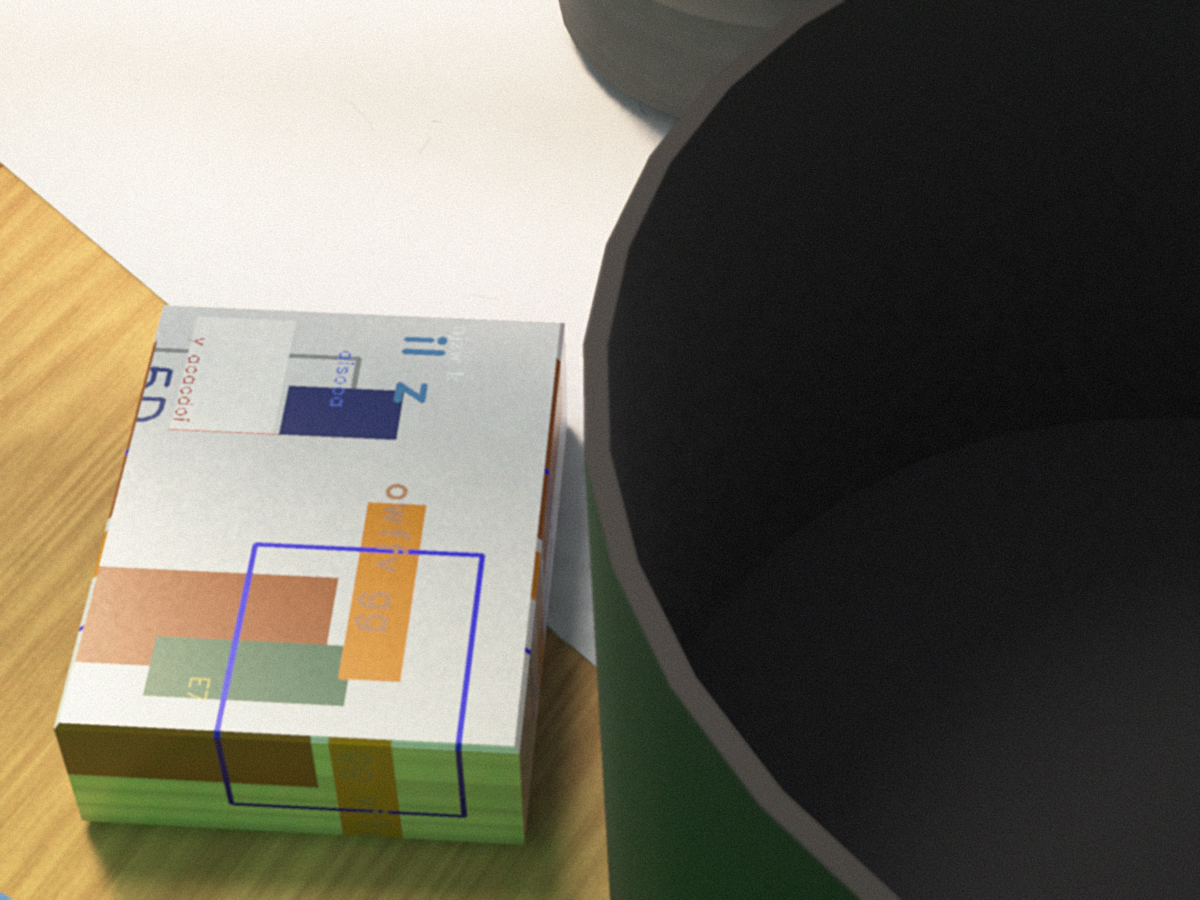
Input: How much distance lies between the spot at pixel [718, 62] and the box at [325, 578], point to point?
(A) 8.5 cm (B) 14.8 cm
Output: B
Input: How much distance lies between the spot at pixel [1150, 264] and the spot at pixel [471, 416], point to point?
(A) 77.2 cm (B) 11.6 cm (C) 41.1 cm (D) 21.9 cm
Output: B
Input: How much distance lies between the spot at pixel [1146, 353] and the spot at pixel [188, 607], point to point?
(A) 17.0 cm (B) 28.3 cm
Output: A
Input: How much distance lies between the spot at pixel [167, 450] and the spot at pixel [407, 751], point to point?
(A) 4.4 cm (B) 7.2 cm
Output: B
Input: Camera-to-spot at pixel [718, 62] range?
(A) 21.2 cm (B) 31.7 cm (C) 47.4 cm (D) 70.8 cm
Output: C
